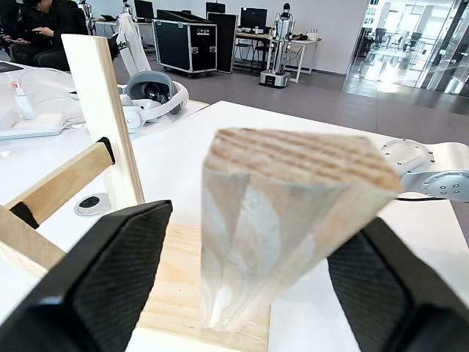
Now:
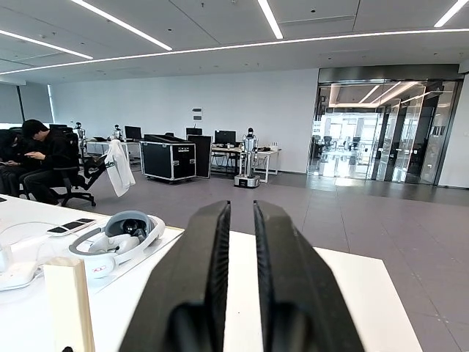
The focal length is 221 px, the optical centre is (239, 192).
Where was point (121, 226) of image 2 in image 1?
[142, 91]
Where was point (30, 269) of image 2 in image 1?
[58, 119]
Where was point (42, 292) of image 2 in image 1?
[74, 139]
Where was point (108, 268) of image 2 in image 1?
[135, 122]
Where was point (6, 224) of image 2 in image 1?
[27, 86]
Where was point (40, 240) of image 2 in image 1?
[64, 99]
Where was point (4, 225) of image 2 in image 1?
[25, 87]
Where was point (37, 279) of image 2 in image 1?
[67, 130]
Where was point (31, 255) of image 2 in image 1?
[57, 111]
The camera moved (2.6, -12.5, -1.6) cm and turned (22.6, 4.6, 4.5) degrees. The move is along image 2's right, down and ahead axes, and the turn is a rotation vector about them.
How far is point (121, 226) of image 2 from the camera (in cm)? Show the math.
In image 1: (142, 91)
Lens distortion: small
Corrected for the turn = (142, 91) rotated by (-22.6, -4.6, -4.5) degrees = (125, 190)
Shift in y = 190 − 226 = -36 px
Pixels from centre = 190 − 192 = -2 px
Depth = (focal length × move down − pixels from centre × move ahead) / shift = (221 × (-12.5) − (-2) × (-1.6)) / (-36) = (-2762.5 − 3.2) / (-36) = -2765.7 / (-36) = 76.8 cm
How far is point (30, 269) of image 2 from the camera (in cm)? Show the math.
In image 1: (58, 119)
Lens distortion: small
Corrected for the turn = (58, 119) rotated by (-22.6, -4.6, -4.5) degrees = (32, 222)
Shift in y = 222 − 269 = -47 px
Pixels from centre = 222 − 192 = 30 px
Depth = (focal length × move down − pixels from centre × move ahead) / shift = (221 × (-12.5) − 30 × (-1.6)) / (-47) = (-2762.5 − (-48)) / (-47) = -2714.5 / (-47) = 57.8 cm
